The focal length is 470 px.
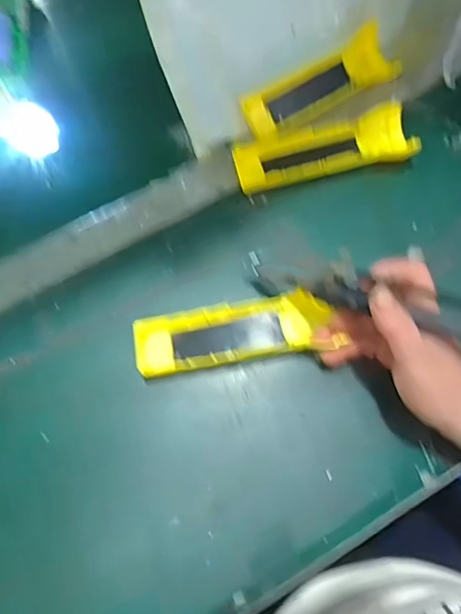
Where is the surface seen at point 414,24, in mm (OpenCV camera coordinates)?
(171, -262, 438)

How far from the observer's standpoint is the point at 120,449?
1.209ft

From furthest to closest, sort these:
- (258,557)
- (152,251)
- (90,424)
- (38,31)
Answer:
(38,31)
(152,251)
(90,424)
(258,557)

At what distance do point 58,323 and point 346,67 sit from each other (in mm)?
380

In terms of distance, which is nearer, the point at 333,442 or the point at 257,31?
the point at 333,442

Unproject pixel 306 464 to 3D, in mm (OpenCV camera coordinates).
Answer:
(58, 120, 360)

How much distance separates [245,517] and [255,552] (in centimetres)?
2.4

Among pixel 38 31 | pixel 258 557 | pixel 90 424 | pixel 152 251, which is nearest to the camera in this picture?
pixel 258 557

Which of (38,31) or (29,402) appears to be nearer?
(29,402)

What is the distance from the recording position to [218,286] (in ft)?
1.344

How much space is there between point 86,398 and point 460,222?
14.33 inches

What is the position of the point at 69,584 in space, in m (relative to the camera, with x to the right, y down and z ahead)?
(-0.116, 0.200, 0.340)

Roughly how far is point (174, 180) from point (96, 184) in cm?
8.2

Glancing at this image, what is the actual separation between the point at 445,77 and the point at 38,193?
0.422 metres

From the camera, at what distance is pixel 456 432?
0.320m

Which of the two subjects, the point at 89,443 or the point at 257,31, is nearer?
the point at 89,443

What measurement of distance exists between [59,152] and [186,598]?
399mm

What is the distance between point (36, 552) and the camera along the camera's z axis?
1.136ft

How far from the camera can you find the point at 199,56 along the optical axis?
436 millimetres

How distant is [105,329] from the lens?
1.314ft

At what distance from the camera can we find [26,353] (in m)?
0.394

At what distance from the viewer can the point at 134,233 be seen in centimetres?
43.3

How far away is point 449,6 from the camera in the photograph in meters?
0.409
